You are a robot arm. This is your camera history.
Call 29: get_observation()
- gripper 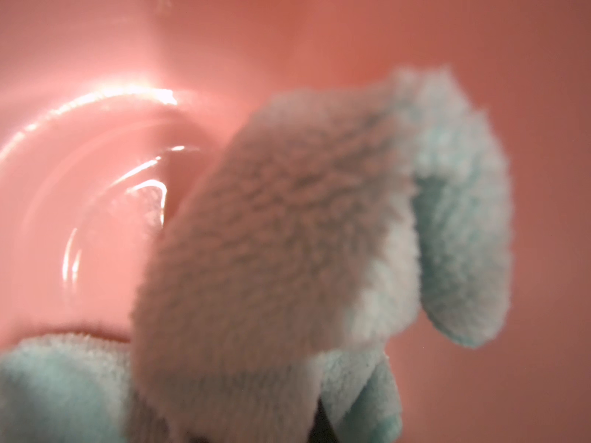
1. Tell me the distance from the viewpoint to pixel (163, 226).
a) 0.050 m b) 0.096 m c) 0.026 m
b) 0.096 m
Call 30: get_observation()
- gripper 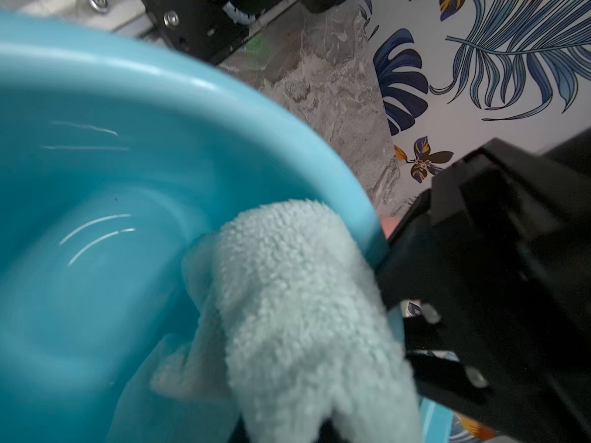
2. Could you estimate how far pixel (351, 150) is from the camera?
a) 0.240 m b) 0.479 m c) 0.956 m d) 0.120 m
b) 0.479 m
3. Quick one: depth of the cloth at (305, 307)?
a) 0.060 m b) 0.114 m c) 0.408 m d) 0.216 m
a) 0.060 m
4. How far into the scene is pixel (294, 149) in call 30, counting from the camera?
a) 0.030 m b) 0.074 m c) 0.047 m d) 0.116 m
b) 0.074 m
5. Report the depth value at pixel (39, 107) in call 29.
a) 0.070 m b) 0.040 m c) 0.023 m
a) 0.070 m
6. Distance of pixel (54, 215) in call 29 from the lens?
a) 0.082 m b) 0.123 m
a) 0.082 m
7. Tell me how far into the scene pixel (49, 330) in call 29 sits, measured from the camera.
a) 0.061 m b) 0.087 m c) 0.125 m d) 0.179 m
b) 0.087 m
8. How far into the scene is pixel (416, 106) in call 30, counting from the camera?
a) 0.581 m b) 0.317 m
a) 0.581 m
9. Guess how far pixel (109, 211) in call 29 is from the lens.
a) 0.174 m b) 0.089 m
b) 0.089 m
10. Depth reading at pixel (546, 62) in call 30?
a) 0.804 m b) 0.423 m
b) 0.423 m
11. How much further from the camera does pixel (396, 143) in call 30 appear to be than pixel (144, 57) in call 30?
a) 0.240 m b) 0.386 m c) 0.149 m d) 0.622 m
d) 0.622 m
